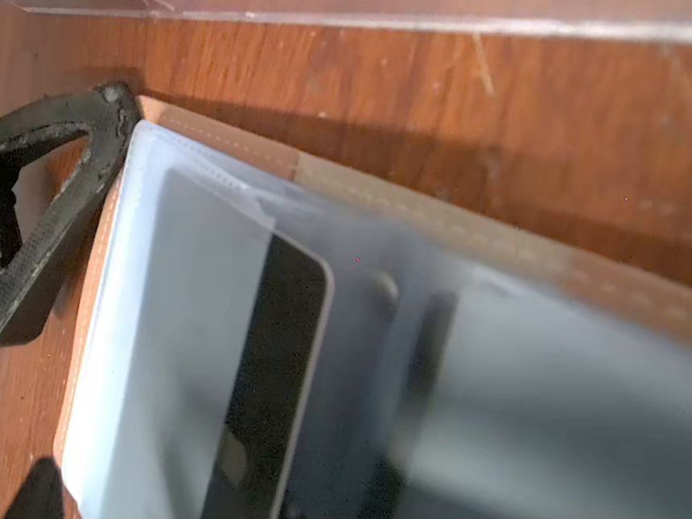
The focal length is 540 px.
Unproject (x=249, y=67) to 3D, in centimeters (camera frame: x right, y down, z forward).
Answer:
(-1.9, -3.8, 11.3)

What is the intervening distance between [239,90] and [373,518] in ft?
0.25

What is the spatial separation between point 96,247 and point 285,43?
0.07 meters

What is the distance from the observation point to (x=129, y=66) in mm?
136

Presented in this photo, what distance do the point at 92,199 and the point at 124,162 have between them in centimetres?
1.2

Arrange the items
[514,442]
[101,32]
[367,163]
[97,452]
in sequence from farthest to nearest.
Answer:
1. [101,32]
2. [97,452]
3. [367,163]
4. [514,442]

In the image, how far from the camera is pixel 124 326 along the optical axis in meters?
0.12

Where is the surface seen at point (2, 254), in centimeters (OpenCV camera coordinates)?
(-9.8, 0.1, 13.9)

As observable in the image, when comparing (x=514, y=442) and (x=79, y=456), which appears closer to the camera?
(x=514, y=442)

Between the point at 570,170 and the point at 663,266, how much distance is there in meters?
0.01

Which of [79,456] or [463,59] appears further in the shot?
[79,456]

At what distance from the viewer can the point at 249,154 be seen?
4.33 inches

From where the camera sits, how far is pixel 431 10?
9.0 centimetres

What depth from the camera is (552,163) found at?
3.36 inches

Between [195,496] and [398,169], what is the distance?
2.47 inches

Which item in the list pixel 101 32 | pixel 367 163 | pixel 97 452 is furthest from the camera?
pixel 101 32

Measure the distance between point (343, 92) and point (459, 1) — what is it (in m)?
0.02

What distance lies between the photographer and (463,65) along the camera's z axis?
0.09 meters

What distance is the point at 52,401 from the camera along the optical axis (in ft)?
0.54

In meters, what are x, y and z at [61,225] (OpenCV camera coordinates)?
(-0.073, -0.007, 0.130)

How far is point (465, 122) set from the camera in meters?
0.09

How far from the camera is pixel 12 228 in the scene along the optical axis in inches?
5.82

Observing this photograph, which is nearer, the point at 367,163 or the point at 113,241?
the point at 367,163
